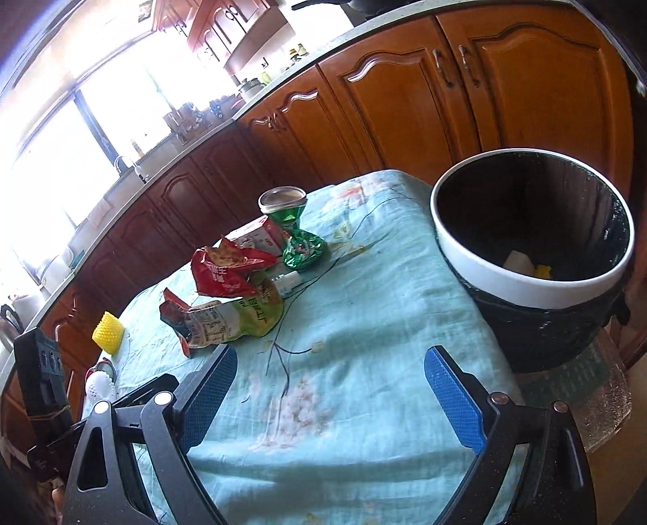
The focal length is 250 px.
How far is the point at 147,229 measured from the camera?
3.934ft

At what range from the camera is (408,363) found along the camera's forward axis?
0.461 feet

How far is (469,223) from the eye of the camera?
0.231m

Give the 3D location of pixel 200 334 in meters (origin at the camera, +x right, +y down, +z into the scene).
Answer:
(-0.141, 0.063, 0.246)

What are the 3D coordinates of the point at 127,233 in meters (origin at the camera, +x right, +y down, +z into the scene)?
(-1.211, -0.266, 1.129)

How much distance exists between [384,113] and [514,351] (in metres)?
0.757

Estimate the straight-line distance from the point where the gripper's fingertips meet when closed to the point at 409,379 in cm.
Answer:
5.3

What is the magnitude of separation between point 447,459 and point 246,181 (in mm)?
1650

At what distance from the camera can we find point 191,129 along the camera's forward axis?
137.8cm

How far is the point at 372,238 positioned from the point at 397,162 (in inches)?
26.55

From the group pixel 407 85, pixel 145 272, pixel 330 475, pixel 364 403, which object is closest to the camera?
pixel 330 475

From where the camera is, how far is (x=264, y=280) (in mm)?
247

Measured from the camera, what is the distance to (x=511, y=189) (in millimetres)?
220

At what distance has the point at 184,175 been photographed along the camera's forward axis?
1.231 meters

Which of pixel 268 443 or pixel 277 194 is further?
pixel 277 194

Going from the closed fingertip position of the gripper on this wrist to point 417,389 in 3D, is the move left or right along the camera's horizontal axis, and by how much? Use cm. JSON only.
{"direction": "right", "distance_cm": 5.0}

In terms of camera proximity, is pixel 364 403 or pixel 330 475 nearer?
pixel 330 475

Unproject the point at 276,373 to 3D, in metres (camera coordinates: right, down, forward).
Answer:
(-0.041, 0.077, 0.185)

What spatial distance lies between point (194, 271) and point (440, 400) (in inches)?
9.06

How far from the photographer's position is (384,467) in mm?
100

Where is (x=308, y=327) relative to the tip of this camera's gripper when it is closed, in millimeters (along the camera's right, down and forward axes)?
(-17, 5, 74)

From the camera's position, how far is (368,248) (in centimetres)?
23.3

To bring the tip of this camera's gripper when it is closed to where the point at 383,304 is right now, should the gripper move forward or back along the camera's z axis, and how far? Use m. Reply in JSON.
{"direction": "forward", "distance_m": 0.051}

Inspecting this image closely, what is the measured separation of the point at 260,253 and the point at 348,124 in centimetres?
76.1

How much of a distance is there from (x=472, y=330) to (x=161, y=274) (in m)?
1.660

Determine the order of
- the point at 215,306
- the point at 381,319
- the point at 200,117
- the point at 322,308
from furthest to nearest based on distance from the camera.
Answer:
the point at 200,117 → the point at 215,306 → the point at 322,308 → the point at 381,319

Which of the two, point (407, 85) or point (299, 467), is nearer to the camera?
point (299, 467)
